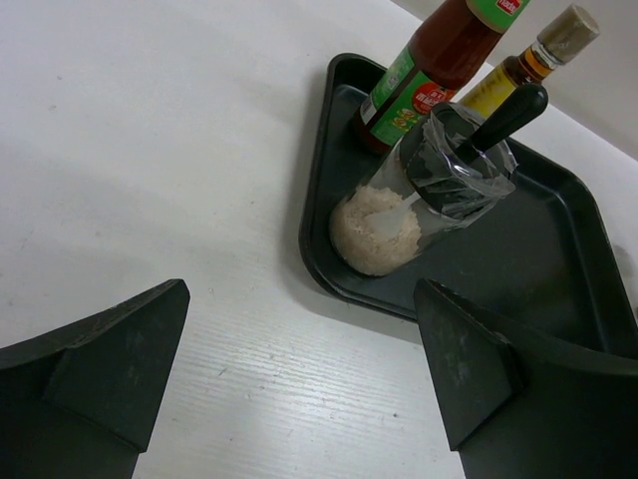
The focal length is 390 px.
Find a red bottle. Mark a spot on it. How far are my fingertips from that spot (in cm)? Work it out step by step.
Where the fingertips would meet: pixel (299, 288), depth ≈ 14.9 cm
Red bottle: pixel (449, 49), depth ≈ 25.4 cm
Forward = object depth - fingertip depth = 25.4 - 14.9 = 10.5 cm
Right of the fingertips ≈ 9.5 cm
Down from the fingertips ≈ -14.5 cm
Straight-line distance = √(forward² + right² + down²) = √(10.5² + 9.5² + (-14.5)²) = 20.3 cm
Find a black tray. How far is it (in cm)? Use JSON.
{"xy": [534, 261], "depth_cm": 37.3}
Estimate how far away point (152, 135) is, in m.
0.250
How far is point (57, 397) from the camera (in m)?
0.076
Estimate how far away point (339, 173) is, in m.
0.308
